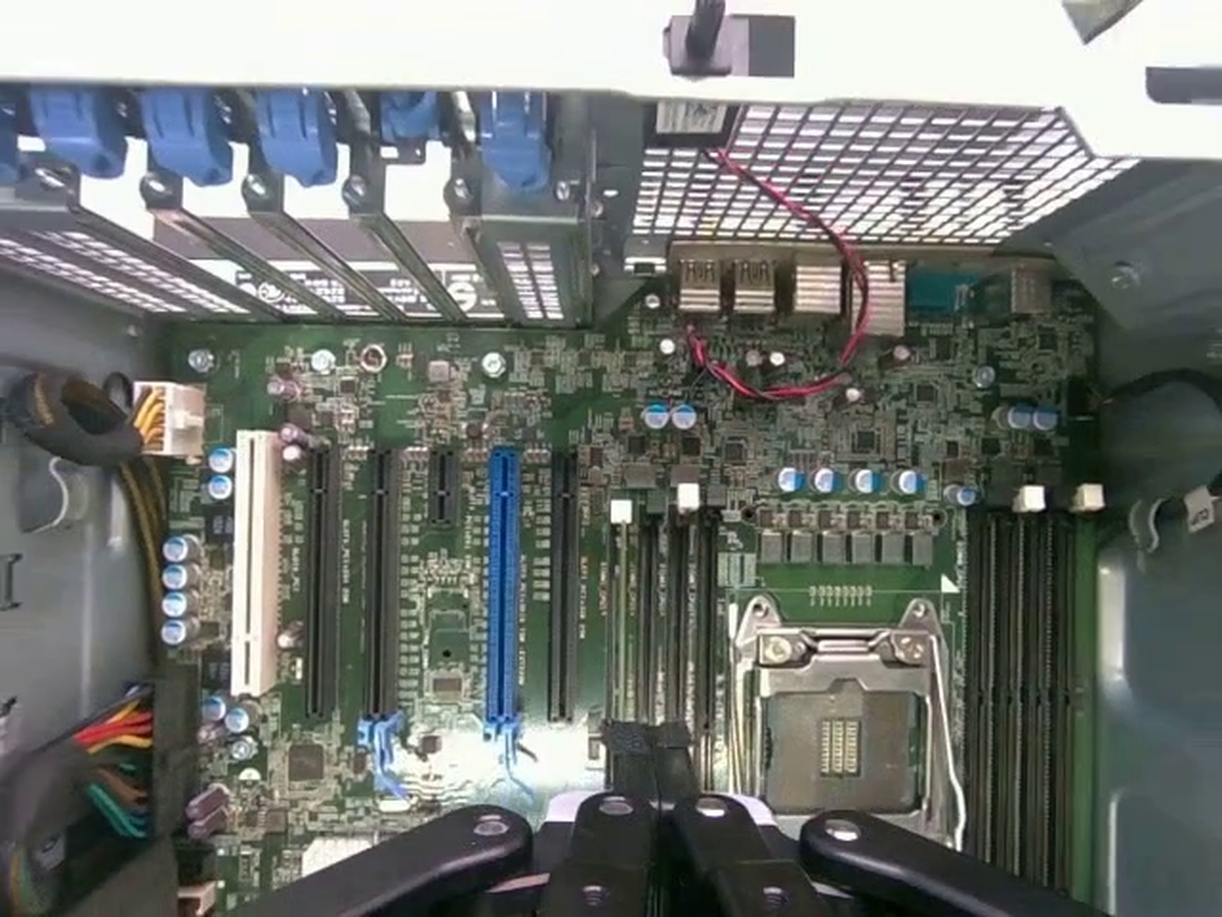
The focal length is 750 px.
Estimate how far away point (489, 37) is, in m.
0.111
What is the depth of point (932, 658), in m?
0.259
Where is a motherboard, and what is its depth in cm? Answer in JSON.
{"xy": [489, 545], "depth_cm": 25.6}
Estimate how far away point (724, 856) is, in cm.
8.8
